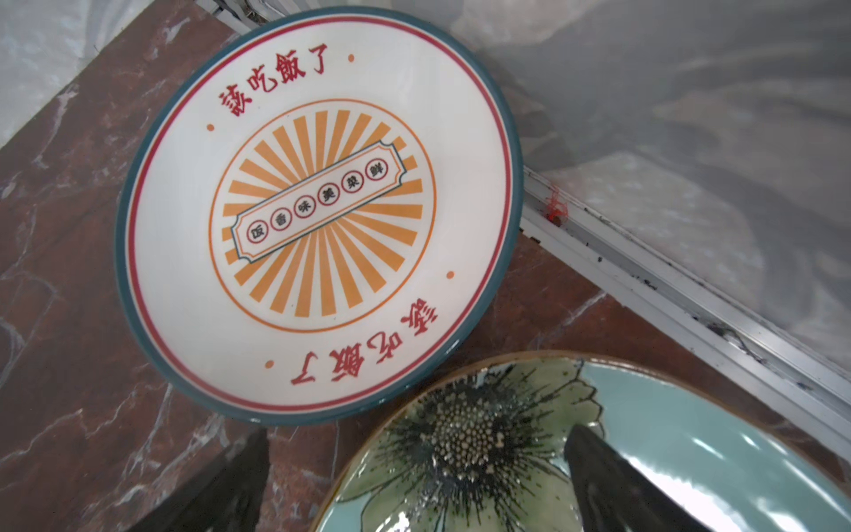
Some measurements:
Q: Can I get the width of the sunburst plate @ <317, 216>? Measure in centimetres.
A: Around 20.0 cm.
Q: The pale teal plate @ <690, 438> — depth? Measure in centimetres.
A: Around 10.6 cm.
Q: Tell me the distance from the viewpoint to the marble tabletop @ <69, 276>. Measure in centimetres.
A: Around 17.8 cm.
